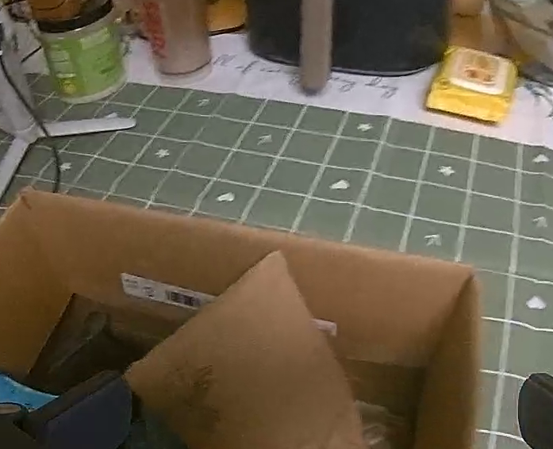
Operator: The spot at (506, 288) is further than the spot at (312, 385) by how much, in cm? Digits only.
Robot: 18
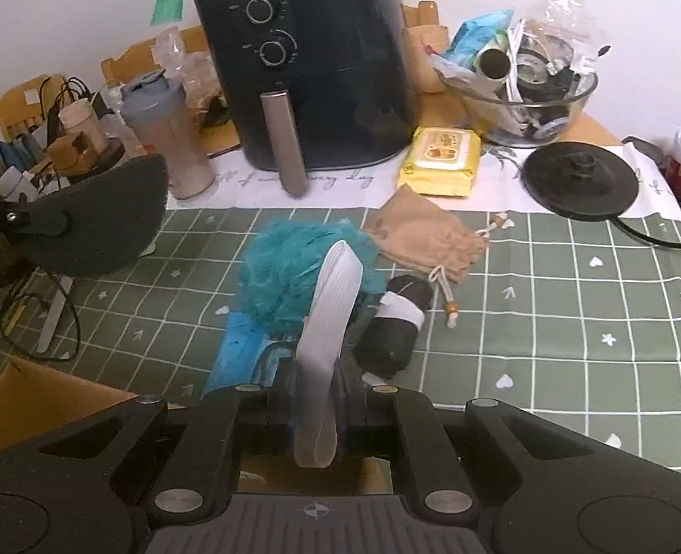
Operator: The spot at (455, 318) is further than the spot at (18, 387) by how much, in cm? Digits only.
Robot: 15
